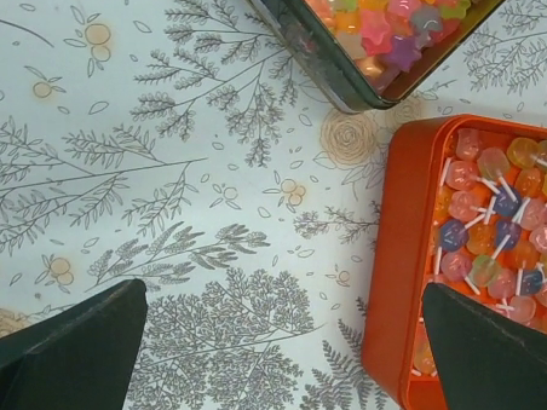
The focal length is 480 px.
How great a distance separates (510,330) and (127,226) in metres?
0.227

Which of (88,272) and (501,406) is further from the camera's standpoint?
(88,272)

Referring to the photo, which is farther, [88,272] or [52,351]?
[88,272]

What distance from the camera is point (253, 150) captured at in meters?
0.292

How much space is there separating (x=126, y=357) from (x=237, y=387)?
0.190 meters

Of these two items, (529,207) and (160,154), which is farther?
(529,207)

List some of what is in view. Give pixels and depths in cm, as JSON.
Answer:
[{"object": "floral table", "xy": [92, 122], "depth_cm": 27.0}]

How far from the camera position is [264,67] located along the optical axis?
29.0 cm

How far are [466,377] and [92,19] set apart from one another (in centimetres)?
25.5

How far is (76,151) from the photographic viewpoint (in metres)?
0.269

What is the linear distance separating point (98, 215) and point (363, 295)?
17.7 centimetres

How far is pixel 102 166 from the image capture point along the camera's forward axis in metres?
0.273

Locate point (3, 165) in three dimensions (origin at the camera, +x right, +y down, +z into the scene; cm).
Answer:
(-14.6, -2.1, 26.1)

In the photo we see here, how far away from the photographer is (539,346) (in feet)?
0.290

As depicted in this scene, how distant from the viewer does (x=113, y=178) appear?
275mm

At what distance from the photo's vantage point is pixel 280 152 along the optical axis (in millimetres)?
297

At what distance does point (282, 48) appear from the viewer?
11.47 inches

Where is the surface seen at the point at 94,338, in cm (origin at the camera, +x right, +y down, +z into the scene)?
(-4.2, 3.1, 11.1)
